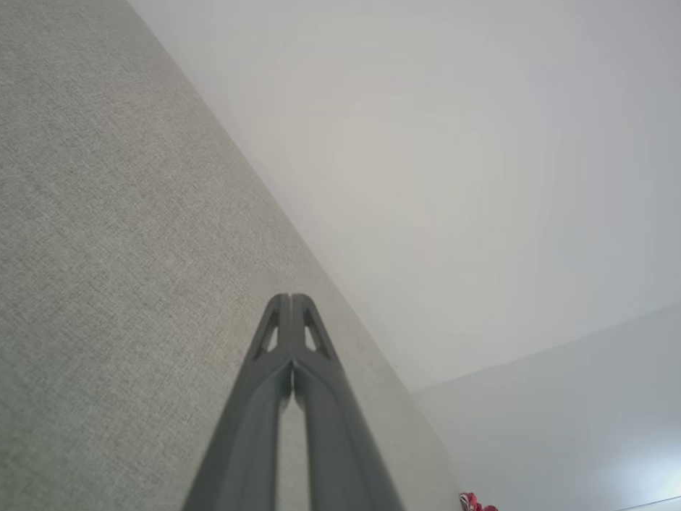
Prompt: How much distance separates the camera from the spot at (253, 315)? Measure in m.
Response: 0.261 meters

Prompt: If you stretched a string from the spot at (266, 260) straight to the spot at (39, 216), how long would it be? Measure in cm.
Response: 17.9 centimeters

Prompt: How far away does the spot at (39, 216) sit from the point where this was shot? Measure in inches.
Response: 6.1 inches

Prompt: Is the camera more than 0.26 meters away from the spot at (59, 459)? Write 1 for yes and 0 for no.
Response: 0

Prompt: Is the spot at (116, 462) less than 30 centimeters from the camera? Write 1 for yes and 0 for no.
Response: 1

